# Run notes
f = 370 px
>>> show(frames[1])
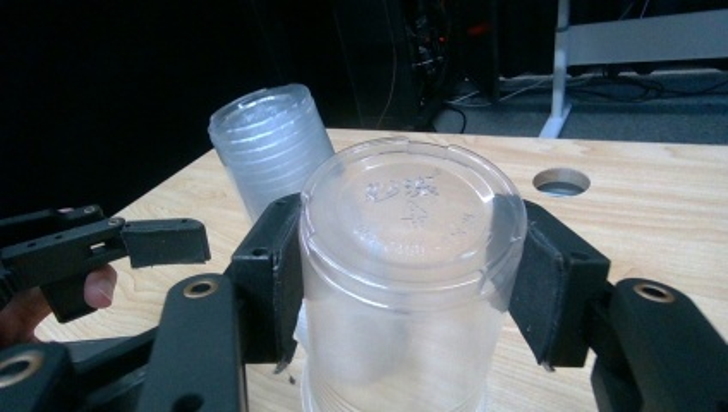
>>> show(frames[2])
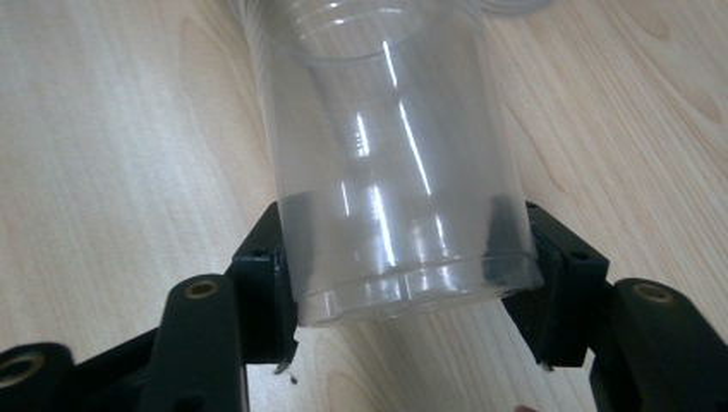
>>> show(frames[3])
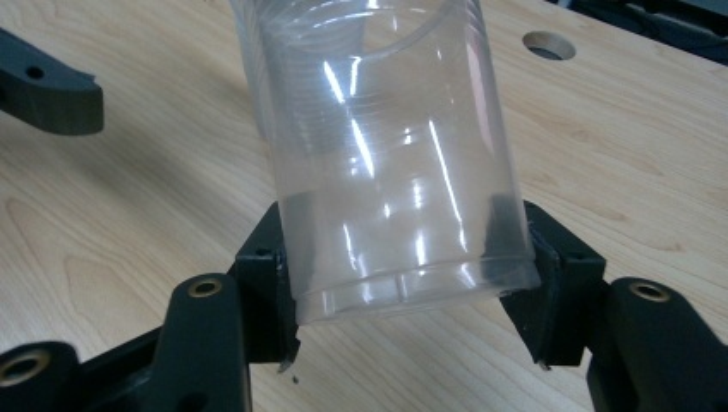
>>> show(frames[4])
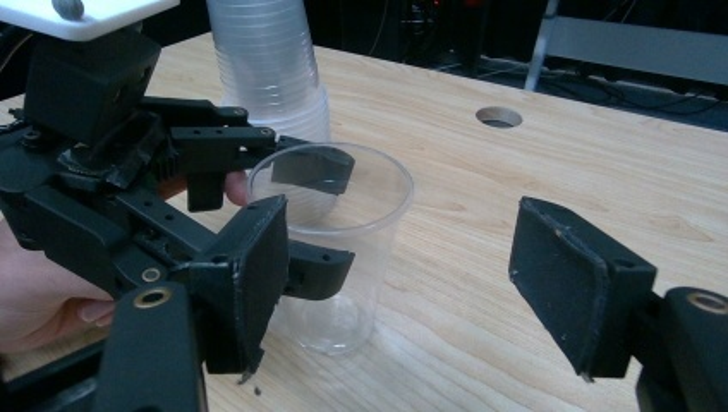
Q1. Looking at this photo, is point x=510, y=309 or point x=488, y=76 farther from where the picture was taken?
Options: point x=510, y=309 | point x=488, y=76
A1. point x=488, y=76

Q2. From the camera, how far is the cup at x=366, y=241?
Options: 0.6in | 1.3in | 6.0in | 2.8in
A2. 6.0in

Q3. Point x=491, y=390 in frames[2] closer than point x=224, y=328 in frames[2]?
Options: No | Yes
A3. No

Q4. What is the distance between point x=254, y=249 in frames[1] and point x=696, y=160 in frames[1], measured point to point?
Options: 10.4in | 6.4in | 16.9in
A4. 16.9in

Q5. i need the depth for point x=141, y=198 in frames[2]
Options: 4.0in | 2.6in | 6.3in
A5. 6.3in

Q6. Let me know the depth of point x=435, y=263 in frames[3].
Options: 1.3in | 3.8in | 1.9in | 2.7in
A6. 2.7in

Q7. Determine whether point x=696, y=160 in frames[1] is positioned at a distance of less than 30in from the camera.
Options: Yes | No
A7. Yes

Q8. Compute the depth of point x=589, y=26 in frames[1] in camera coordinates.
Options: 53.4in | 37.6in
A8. 53.4in

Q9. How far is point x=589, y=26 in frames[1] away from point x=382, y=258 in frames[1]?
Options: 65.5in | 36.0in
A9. 65.5in

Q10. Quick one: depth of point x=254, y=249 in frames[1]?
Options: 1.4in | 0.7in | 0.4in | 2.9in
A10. 2.9in

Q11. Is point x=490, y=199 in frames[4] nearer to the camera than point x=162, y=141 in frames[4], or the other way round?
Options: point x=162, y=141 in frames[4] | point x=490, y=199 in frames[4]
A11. point x=162, y=141 in frames[4]

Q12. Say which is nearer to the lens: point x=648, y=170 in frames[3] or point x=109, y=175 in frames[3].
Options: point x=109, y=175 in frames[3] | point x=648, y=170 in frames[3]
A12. point x=109, y=175 in frames[3]

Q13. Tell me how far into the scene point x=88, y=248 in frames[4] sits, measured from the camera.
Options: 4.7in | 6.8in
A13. 4.7in

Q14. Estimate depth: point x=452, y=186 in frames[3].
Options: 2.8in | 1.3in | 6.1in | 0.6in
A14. 2.8in

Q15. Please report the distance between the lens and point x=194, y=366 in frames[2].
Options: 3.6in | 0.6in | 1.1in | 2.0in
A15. 2.0in

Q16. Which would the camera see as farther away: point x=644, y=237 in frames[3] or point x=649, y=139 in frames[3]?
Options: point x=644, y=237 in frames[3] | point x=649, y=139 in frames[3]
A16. point x=649, y=139 in frames[3]

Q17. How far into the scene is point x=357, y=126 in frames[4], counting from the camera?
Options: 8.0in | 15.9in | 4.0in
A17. 15.9in

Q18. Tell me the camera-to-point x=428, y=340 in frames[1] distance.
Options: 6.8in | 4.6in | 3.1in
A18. 3.1in

